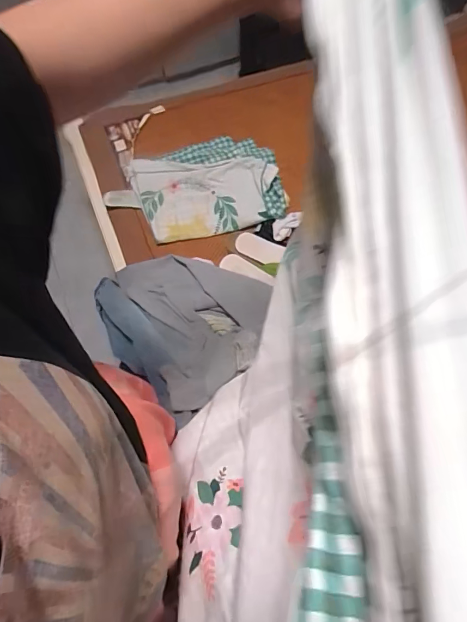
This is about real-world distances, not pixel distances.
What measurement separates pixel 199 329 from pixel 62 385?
24.65 inches

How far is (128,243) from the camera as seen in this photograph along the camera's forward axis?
1.083 meters

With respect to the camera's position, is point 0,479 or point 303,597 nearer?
point 303,597

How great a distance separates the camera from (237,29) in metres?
0.372

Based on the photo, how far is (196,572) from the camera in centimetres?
50.9

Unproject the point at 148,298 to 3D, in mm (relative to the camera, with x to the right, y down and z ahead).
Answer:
(-204, -24, 956)

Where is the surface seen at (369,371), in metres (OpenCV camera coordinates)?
(0.063, 0.029, 0.178)

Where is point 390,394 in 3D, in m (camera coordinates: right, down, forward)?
(0.068, 0.037, 0.166)

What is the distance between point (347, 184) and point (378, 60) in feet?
0.270

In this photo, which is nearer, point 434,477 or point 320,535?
point 434,477

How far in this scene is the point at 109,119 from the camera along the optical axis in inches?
45.05

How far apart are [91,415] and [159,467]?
0.691ft

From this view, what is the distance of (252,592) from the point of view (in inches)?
13.37

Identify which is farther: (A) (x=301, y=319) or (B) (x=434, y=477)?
(A) (x=301, y=319)

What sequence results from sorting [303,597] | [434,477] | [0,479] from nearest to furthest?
[434,477] → [303,597] → [0,479]

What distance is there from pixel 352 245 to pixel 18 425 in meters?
0.218

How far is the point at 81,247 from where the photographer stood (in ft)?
3.816

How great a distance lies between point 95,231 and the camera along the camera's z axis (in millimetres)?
1139

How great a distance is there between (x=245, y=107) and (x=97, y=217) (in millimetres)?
538

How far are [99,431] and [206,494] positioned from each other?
347 mm

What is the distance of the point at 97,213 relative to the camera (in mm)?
1105

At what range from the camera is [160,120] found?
117.2 centimetres

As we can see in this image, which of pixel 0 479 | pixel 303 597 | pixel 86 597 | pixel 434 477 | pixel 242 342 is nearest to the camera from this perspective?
pixel 434 477
